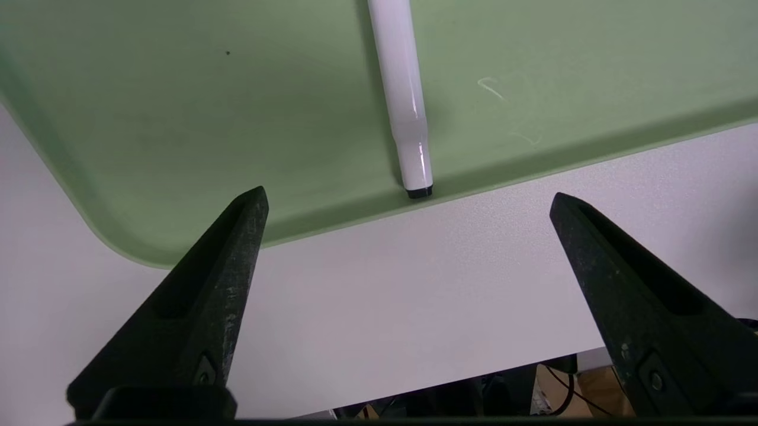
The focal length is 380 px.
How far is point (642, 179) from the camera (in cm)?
19.6
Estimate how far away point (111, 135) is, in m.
0.169
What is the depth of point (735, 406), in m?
0.061
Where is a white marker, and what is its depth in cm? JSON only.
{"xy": [393, 36], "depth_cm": 14.4}
